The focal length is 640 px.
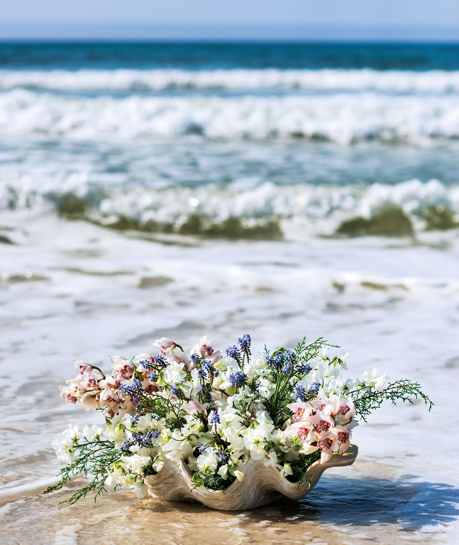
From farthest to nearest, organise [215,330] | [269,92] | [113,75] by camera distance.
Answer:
[113,75] > [269,92] > [215,330]

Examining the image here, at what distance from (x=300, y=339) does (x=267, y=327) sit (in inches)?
11.6

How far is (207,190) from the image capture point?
830 centimetres

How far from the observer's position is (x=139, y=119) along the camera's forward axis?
12977 mm

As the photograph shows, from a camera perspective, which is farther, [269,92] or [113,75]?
[113,75]

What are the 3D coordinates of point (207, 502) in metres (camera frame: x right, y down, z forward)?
(-0.08, 0.78, 2.18)

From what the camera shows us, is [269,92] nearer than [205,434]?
No

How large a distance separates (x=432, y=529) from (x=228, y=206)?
6.06m

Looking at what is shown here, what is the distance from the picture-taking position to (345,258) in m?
6.29

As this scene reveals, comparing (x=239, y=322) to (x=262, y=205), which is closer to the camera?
(x=239, y=322)

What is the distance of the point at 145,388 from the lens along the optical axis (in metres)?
2.21

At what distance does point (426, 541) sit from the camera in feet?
6.81

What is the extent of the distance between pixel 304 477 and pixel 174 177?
294 inches

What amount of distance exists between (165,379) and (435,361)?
2165 millimetres

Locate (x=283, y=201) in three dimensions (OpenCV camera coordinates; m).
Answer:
(0.68, -0.90, 8.10)

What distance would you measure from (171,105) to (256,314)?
9.49 m

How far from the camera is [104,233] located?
7.40 meters

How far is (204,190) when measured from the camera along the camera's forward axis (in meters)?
8.30

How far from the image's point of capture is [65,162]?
977 cm

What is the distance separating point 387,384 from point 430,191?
5210 mm

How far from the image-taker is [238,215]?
7.89 m

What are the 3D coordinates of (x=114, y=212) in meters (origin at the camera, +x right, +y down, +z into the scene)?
(-1.43, -0.74, 7.96)

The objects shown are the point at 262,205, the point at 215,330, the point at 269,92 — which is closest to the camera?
the point at 215,330
